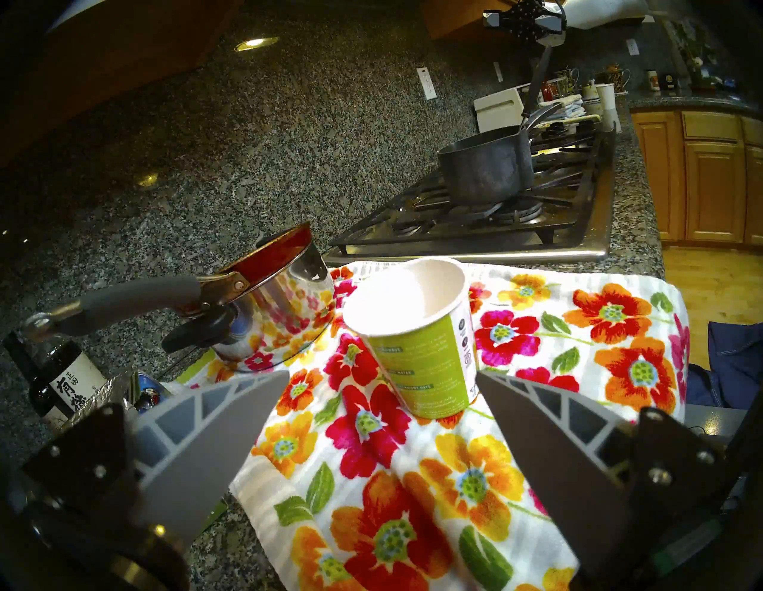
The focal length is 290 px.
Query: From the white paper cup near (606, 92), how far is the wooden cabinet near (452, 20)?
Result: around 0.718 m
